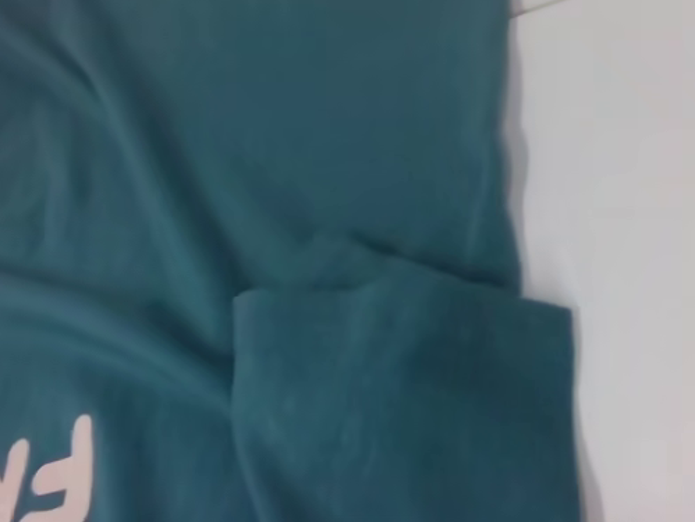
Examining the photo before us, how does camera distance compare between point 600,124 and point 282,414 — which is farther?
point 600,124

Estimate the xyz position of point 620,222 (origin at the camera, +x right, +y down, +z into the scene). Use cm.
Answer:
(8.7, -1.2, 27.2)

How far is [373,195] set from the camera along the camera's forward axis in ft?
1.060

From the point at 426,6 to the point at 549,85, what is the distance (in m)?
0.081

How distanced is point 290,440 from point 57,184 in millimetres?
241

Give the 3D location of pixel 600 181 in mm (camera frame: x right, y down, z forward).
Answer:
(84, -26, 284)

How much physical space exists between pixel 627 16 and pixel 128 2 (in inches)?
11.57

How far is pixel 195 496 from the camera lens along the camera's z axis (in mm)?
286

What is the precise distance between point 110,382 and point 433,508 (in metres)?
0.157

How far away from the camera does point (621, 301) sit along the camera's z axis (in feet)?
0.842

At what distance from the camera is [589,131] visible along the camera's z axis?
0.975 feet

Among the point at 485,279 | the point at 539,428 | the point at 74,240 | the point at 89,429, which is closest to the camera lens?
the point at 539,428

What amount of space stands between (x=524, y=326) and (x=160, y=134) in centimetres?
22.2

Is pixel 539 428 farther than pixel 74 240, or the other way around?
pixel 74 240

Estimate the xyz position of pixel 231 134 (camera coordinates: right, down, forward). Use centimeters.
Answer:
(-5.3, -5.8, 38.6)

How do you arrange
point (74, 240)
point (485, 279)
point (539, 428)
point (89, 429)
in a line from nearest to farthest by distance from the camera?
point (539, 428)
point (485, 279)
point (89, 429)
point (74, 240)

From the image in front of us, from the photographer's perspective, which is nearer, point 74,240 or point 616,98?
point 616,98

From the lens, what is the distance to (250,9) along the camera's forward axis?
0.434 meters

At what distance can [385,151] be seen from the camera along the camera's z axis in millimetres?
335

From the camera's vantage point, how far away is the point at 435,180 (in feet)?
1.025

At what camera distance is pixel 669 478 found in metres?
0.224

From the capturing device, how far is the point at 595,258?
269 mm
